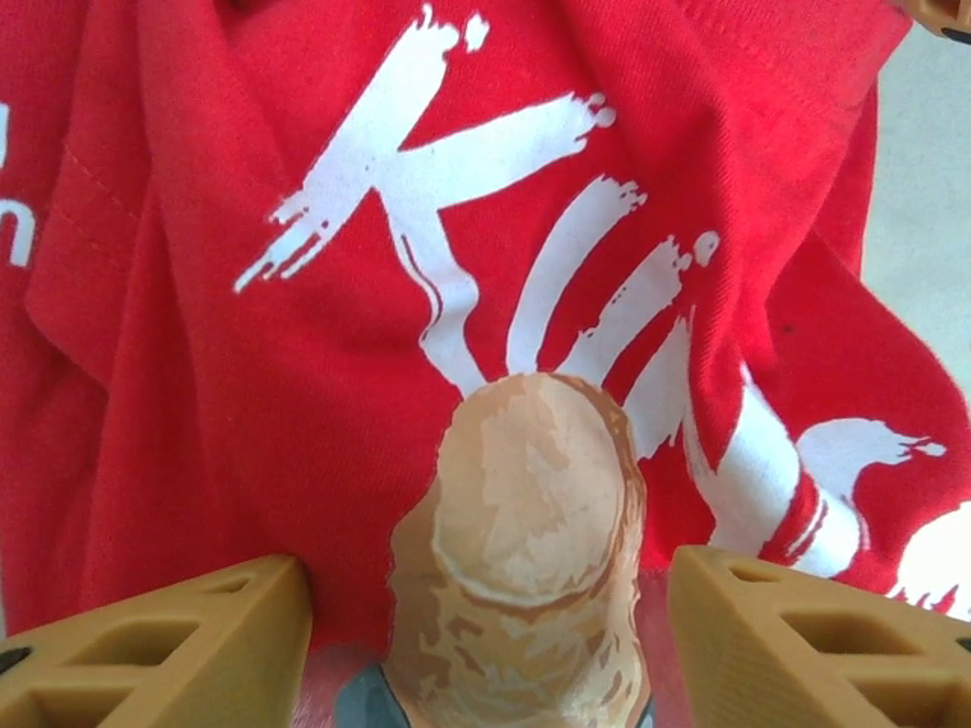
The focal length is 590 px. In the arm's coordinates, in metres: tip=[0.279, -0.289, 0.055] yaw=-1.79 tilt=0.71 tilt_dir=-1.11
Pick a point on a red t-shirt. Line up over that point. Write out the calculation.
Red t-shirt: at (217, 317)
Where the gripper would land: (484, 575)
Gap right in the image ≈ -0.036 m
Gap up in the image ≈ 0.041 m
Image right, in the arm's axes = (cos(yaw), sin(yaw)) = (cos(-1.79), sin(-1.79)) = (-0.217, -0.976)
Image up, in the arm's axes = (-sin(yaw), cos(yaw)) = (0.976, -0.217)
Move = gap right × image right + gap up × image up = -0.036 × (-0.217, -0.976) + 0.041 × (0.976, -0.217) = (0.048, 0.026) m
New position = tip + move = (0.279, -0.289) + (0.048, 0.026) = (0.327, -0.263) m
Length of the move = √(0.048² + 0.026²) = 0.055 m
Lined up before moving (within 0.02 m)? 0.055 ≥ 0.02, so no
